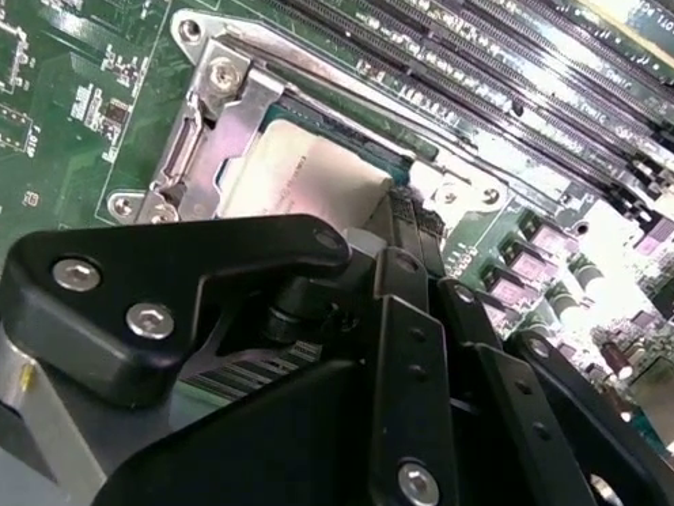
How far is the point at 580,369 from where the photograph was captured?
191 millimetres

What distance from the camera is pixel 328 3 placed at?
133 millimetres

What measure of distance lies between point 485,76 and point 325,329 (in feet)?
0.264

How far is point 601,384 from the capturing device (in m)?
0.194

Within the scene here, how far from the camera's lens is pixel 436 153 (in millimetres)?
151

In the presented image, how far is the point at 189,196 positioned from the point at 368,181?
5.1cm

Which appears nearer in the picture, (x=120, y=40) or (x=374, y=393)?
(x=374, y=393)

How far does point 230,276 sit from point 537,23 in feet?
0.332

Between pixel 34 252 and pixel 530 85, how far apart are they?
0.123 meters

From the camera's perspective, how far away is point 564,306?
17.0 cm

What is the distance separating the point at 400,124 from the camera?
147 millimetres

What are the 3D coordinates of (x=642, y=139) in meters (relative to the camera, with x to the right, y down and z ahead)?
(0.084, -0.031, 0.147)

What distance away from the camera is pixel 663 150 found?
0.144m

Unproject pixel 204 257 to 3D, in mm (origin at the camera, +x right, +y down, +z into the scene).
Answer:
(-22, 1, 91)

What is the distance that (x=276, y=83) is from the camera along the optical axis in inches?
5.47

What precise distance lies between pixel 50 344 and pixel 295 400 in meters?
0.033

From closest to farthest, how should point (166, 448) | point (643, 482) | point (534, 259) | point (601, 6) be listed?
point (166, 448) → point (643, 482) → point (601, 6) → point (534, 259)

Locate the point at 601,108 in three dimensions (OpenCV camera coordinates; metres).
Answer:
(0.071, -0.039, 0.144)

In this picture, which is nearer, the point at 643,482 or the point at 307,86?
the point at 643,482

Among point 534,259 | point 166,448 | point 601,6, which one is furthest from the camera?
point 534,259

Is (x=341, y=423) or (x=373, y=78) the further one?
(x=373, y=78)

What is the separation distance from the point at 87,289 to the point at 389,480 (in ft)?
0.153

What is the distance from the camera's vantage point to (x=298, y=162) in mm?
147
